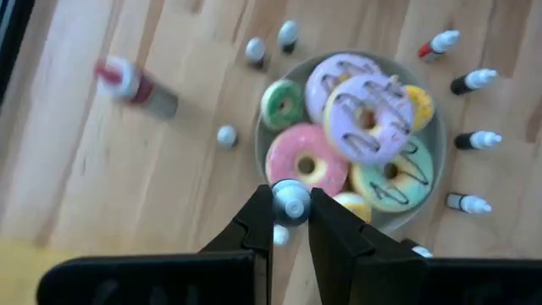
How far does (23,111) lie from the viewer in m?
0.303

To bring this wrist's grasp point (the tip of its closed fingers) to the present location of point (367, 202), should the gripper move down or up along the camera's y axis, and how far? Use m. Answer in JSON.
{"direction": "down", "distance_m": 0.026}

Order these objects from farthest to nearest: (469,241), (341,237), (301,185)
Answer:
(469,241) > (301,185) > (341,237)

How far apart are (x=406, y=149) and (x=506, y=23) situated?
0.197 meters

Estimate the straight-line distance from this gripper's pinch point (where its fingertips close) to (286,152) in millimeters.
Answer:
160

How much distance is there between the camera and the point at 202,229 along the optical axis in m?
0.299

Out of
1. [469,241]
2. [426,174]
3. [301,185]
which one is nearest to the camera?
[301,185]

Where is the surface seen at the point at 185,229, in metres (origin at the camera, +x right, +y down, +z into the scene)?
(-0.096, 0.081, 0.299)

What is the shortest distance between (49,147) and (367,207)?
34.5cm

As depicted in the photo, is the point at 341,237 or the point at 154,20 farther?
the point at 154,20

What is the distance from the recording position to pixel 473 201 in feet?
0.867

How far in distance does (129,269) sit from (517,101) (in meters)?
0.402

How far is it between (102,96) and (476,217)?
43.6cm

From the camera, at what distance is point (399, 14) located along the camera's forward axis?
306 millimetres

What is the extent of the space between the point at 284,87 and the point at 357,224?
0.209 m

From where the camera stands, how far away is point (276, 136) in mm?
283

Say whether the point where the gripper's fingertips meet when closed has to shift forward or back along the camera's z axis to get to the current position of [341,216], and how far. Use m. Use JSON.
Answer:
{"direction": "back", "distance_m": 0.029}

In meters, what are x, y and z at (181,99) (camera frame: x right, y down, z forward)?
(-0.101, -0.061, 0.303)

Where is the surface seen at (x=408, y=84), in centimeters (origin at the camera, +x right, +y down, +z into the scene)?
(14.1, -7.3, 28.4)

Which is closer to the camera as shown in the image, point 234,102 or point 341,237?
point 341,237

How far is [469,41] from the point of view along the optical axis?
0.305 meters

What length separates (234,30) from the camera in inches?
12.05

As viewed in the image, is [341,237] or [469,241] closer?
[341,237]

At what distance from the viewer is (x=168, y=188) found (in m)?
0.300

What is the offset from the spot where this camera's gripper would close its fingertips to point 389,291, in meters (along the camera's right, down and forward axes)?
(0.010, 0.005, -0.062)

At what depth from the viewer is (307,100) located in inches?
10.88

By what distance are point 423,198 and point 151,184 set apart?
11.16 inches
